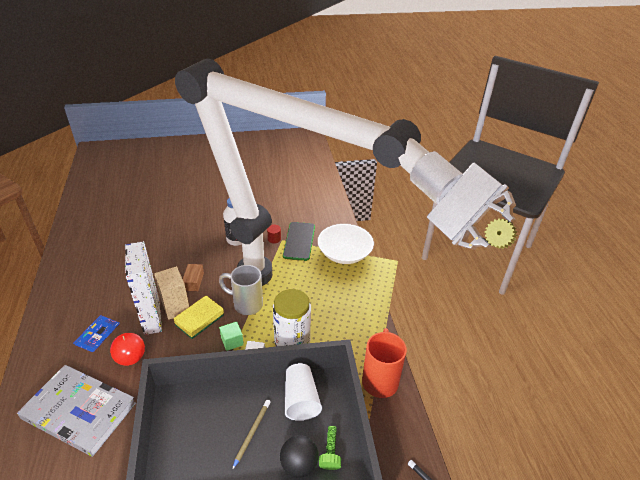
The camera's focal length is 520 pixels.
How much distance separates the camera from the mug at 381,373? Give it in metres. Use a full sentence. The mug at 381,373 sits 0.965m from the camera.
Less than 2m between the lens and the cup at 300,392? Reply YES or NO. YES.
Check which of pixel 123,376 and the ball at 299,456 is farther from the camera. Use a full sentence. For pixel 123,376 versus the ball at 299,456, the deeper object is pixel 123,376.
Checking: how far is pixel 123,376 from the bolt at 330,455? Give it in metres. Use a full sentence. Measured in 3D, the distance from pixel 123,376 to the bolt at 330,455 is 0.450m.
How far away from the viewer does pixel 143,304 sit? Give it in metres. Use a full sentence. In this image, the depth of pixel 143,304 is roughly 1.058m.
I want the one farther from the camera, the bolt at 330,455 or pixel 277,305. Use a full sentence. In this photo, of the bolt at 330,455 and pixel 277,305, the more distant one is pixel 277,305.
